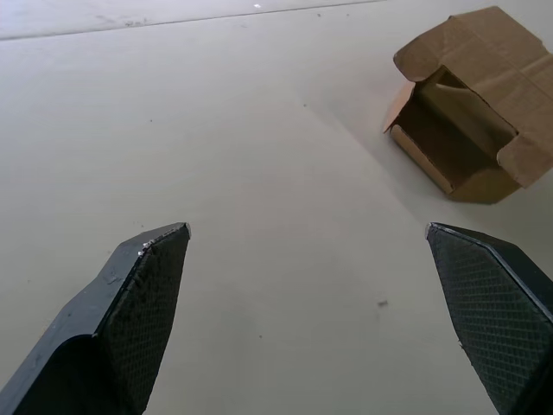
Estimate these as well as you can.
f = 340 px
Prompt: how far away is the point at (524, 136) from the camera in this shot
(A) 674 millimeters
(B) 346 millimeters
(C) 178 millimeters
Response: C

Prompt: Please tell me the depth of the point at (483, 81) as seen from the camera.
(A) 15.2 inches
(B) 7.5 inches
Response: B

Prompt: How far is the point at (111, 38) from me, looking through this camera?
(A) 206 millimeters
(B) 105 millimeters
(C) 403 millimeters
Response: A

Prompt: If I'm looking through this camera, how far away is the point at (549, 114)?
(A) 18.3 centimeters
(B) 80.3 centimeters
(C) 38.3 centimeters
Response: A

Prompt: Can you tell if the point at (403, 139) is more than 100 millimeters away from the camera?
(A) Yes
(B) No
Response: A

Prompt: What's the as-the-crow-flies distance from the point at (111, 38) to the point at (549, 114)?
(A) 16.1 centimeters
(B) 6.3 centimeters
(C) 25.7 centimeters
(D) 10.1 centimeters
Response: C

